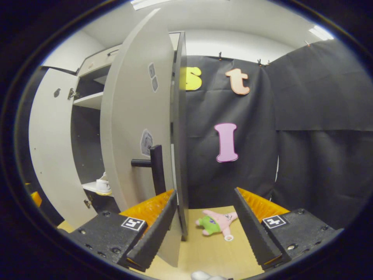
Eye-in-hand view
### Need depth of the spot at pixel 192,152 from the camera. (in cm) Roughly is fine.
The spot at pixel 192,152 sits about 94 cm away.

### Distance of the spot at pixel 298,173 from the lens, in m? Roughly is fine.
Looks like 0.58 m.

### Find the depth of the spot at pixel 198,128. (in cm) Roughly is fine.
I'd estimate 93 cm.

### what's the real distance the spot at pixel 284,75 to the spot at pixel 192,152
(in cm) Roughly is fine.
Somewhere around 105 cm.

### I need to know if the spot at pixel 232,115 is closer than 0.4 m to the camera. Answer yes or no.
No.

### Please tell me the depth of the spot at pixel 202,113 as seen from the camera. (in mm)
I'd say 923 mm.

